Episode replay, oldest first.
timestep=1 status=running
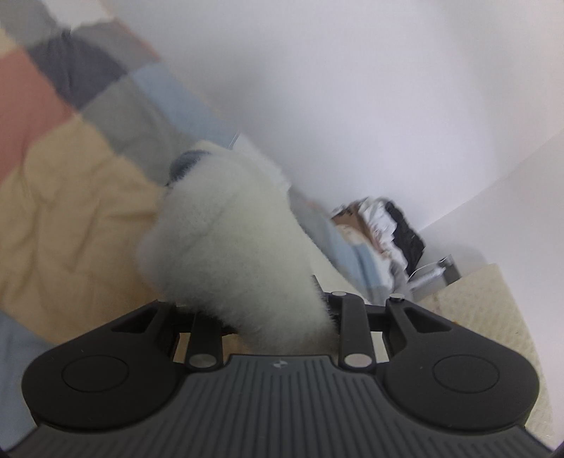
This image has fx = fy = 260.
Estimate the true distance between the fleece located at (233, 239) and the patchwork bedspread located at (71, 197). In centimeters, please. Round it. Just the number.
20
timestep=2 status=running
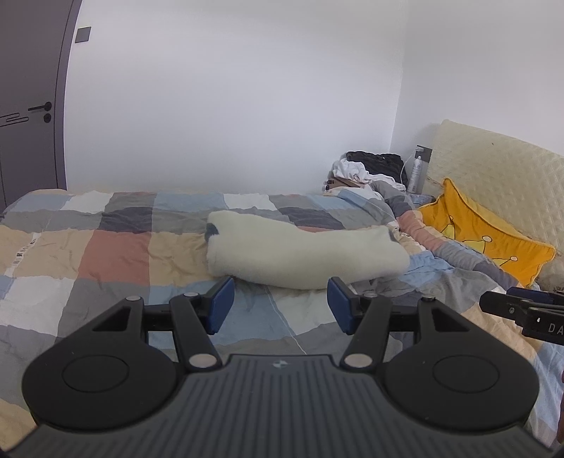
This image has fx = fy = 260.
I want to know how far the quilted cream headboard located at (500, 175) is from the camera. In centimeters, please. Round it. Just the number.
92
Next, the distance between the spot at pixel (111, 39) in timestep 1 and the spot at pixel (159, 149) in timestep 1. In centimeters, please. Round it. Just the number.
34
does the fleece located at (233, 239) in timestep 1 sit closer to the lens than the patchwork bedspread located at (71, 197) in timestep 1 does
Yes
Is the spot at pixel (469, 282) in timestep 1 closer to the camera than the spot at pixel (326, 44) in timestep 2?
Yes
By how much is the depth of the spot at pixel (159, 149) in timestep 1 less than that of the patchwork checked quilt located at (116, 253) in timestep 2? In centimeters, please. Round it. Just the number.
20
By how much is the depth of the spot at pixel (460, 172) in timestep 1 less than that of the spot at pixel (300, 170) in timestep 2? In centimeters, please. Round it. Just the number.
36
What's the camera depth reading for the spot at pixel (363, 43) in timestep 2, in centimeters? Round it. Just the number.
139
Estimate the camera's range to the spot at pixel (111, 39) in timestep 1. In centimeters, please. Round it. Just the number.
36
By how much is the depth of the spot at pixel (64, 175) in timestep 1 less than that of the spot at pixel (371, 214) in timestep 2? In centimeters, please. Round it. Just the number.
84
